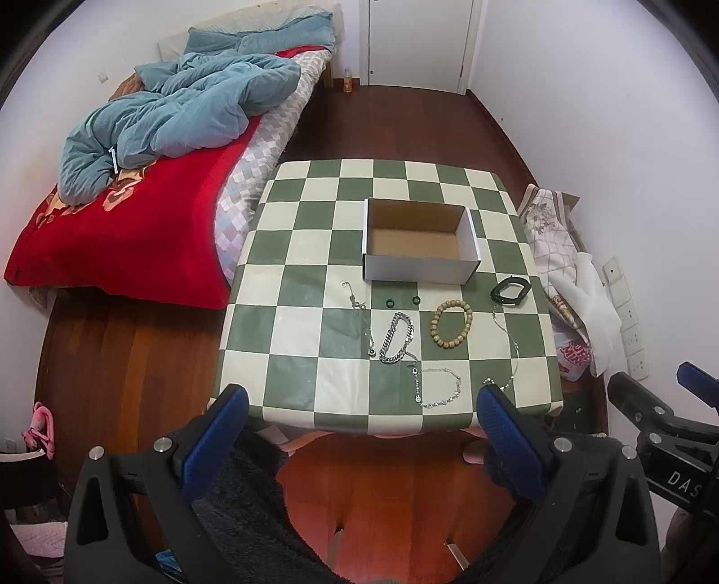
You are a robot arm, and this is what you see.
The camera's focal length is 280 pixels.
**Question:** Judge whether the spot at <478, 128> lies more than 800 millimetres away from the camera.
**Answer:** yes

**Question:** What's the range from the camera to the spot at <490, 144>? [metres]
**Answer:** Roughly 1.466 metres from the viewpoint.

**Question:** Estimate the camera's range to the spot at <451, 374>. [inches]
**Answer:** About 15.4 inches.

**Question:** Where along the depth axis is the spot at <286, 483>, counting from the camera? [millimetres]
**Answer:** Approximately 685 millimetres.

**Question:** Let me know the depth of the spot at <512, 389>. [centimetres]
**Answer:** The spot at <512, 389> sits about 37.8 centimetres away.

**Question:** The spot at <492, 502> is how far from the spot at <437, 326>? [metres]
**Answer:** About 0.707 metres apart.

